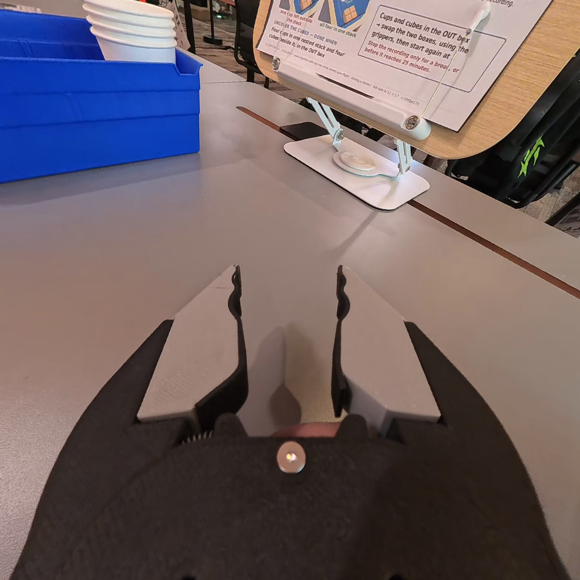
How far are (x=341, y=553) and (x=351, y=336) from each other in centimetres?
5.5

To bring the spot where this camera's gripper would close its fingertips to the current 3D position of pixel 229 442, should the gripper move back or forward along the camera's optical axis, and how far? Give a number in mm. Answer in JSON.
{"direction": "back", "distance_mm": 101}

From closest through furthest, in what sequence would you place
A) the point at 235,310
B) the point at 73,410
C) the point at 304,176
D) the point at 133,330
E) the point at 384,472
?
the point at 384,472 → the point at 235,310 → the point at 73,410 → the point at 133,330 → the point at 304,176

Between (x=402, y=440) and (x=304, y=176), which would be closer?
(x=402, y=440)

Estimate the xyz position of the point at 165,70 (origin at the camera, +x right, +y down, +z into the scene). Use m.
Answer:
(-0.138, -0.243, 0.269)

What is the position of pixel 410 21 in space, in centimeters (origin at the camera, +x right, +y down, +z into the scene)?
(11.6, -25.7, 23.4)

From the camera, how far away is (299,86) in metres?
0.302

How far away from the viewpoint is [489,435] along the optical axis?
0.057 m

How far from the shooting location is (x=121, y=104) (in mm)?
268

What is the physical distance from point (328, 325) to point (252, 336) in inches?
2.59

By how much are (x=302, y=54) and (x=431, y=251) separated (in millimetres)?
286

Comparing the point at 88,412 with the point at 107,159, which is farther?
the point at 107,159

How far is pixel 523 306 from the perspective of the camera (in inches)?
10.44

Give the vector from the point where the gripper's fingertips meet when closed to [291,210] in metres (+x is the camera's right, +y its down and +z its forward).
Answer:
(0.002, -0.087, 0.157)

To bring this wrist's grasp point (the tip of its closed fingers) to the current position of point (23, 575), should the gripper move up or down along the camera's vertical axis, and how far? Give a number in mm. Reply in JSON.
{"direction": "down", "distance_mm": 60}

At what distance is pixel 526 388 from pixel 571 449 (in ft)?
0.141

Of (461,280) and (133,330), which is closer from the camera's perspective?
(133,330)

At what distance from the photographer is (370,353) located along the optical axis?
0.078 m

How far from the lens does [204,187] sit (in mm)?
312

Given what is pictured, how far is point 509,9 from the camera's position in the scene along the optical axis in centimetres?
19.8

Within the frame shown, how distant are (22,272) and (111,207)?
0.333 feet

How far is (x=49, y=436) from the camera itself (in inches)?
5.29

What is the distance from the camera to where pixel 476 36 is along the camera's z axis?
0.694ft

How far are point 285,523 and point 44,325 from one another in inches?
8.51

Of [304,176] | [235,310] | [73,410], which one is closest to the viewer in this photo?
[235,310]

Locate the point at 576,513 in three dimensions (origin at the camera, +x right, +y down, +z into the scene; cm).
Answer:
(17.8, 13.9, 15.1)

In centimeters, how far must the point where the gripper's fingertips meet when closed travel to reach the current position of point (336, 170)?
31.2
